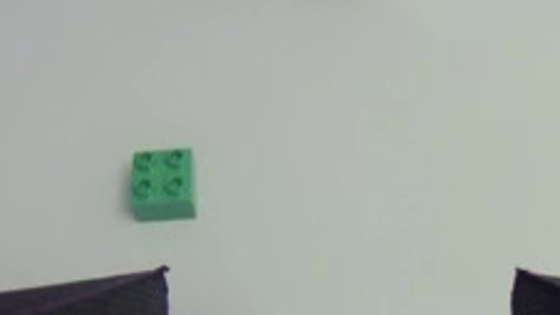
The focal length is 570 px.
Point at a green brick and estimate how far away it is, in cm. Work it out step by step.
Location: (162, 167)
Edges: (162, 152), (162, 219)
Apparent span = 219 - 152 = 67 px
True span ≈ 3.4 cm
Distance = focal length * true span / apparent span = 570 * 3.4 / 67 = 28.9 cm
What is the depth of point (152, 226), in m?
0.277
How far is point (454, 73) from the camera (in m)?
0.358
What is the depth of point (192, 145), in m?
0.307
